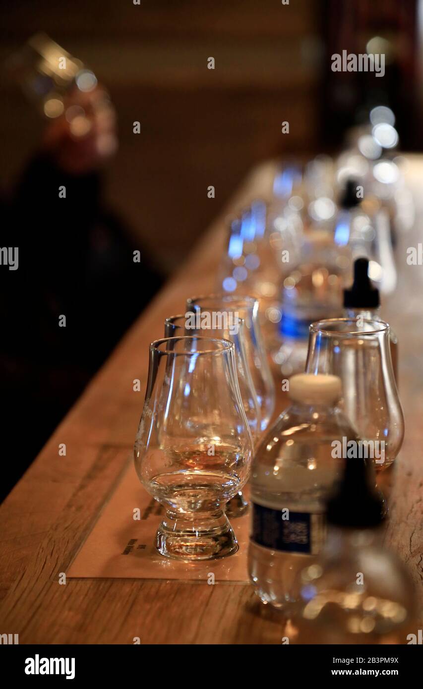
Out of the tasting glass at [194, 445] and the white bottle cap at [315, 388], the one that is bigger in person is the tasting glass.
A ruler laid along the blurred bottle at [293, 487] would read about 115 millimeters.
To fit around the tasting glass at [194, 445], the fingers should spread 65 millimeters.
